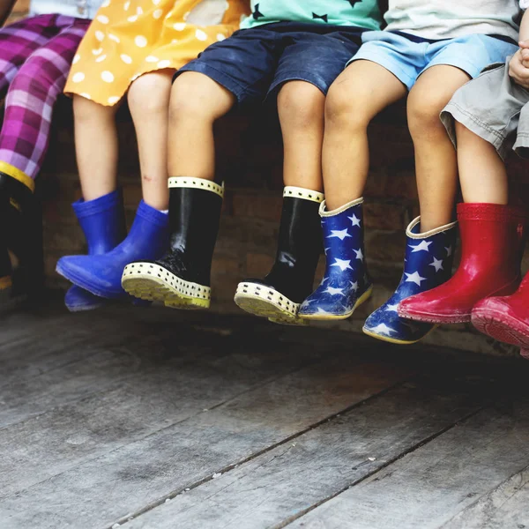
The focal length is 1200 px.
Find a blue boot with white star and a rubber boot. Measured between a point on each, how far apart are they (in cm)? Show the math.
Blue boot with white star: pixel (415, 281), depth: about 171.8 cm
Rubber boot: pixel (287, 261), depth: about 179.2 cm
Offset in the image plane: about 18.4 cm
Depth offset = 179.2 - 171.8 = 7.4 cm
Straight-line distance = sqrt(offset in the image plane^2 + depth offset^2) = sqrt(18.4^2 + 7.4^2) = 19.8 cm
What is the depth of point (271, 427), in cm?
174.4
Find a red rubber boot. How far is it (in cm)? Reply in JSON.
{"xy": [475, 264], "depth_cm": 165.6}
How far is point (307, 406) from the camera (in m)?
1.820
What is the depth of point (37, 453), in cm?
167.5
